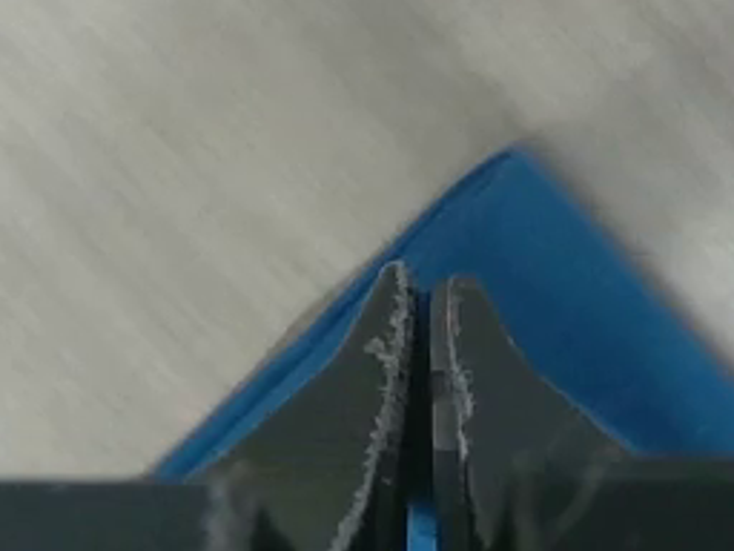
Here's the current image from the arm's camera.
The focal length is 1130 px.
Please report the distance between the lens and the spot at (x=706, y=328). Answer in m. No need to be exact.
about 0.22 m
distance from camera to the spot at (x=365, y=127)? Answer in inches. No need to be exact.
about 8 in
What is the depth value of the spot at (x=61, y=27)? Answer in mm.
about 206 mm
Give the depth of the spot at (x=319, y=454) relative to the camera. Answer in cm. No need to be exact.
about 9 cm
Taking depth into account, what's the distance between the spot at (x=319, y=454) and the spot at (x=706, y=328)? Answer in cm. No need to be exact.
about 15 cm
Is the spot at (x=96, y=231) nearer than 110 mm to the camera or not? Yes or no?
no
